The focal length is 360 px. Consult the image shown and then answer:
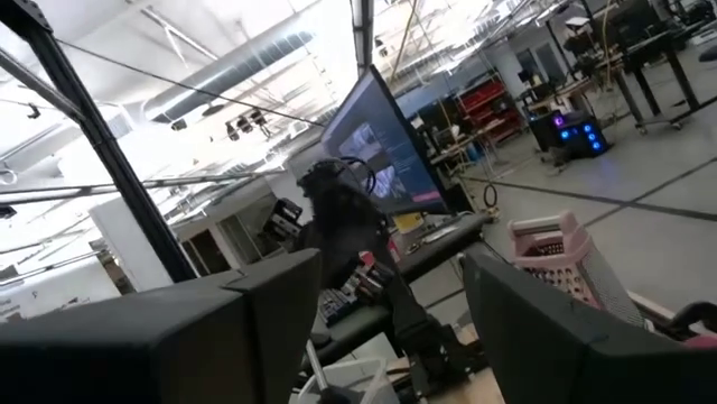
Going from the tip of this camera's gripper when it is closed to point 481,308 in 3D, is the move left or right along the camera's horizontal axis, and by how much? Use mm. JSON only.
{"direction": "right", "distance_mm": 21}

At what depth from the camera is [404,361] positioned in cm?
87.2

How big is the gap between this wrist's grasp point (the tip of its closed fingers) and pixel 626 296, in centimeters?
63.0

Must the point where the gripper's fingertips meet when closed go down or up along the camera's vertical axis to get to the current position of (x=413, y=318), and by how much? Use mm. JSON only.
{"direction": "down", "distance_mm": 209}

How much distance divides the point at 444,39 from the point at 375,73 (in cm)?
435.7

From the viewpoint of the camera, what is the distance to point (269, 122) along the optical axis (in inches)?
184.98

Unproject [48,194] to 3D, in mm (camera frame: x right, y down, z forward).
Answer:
(-2504, -73, 2913)

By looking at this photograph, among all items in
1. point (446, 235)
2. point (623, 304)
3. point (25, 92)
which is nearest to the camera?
point (623, 304)

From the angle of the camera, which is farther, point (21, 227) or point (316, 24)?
point (21, 227)

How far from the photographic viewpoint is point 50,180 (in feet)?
11.723

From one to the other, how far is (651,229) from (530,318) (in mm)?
3021

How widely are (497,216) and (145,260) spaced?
3938 millimetres

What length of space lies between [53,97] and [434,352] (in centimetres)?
86.5

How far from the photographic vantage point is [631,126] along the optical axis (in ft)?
14.696

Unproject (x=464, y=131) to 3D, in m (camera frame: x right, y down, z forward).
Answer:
(1.426, -0.972, 4.924)

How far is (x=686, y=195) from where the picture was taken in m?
2.562

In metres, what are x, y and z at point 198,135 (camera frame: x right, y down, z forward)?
(-1.974, -0.844, 4.474)

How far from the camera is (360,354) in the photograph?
1.034 metres

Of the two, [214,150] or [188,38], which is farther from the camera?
[214,150]

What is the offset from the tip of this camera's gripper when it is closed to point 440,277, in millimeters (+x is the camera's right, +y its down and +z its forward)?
(762, 679, 3329)

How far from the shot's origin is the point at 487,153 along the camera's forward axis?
5.168 m

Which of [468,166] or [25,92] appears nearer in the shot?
[25,92]

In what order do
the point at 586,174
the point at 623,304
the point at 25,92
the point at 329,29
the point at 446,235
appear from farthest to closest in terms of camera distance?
the point at 586,174 → the point at 329,29 → the point at 25,92 → the point at 446,235 → the point at 623,304

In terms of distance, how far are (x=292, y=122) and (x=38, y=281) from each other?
3544 millimetres

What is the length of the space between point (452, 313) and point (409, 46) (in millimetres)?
3474

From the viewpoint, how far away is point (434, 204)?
100.9 cm

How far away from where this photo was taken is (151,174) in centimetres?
412.3
